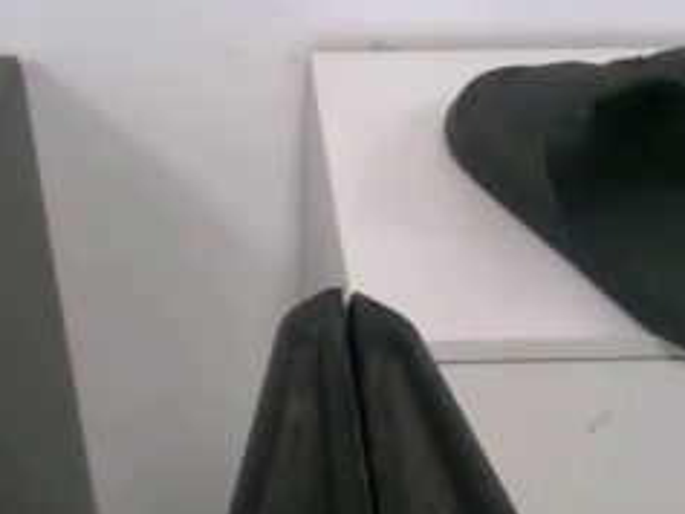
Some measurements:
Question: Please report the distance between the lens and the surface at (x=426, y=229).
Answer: 15.1 in

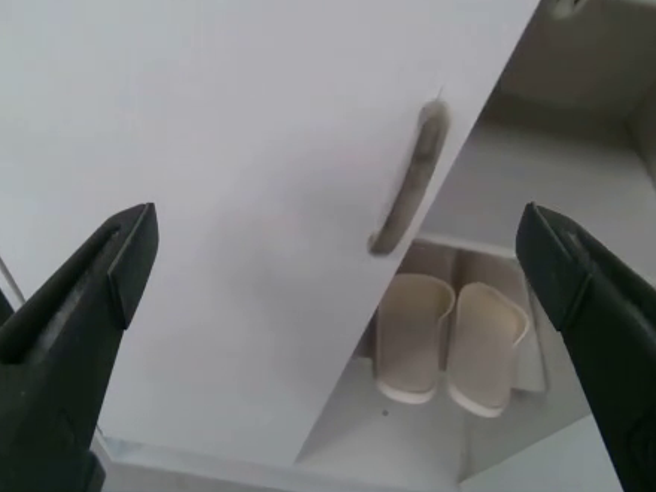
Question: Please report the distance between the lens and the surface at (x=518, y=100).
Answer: 18.5 in

